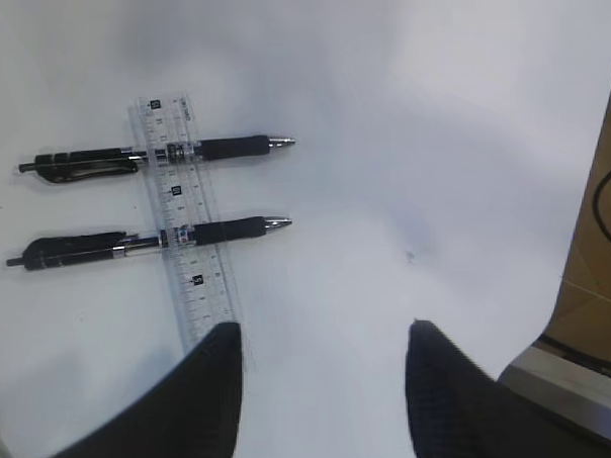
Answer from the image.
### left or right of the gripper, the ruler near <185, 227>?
My answer: left.

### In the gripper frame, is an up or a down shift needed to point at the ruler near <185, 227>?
Move down.

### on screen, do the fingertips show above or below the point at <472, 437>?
The fingertips appear above the point at <472, 437> in the 2D image.

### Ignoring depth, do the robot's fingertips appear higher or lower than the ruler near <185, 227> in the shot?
The robot's fingertips are lower in the shot.

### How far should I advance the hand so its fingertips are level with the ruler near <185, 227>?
Around 5.9 inches forward.

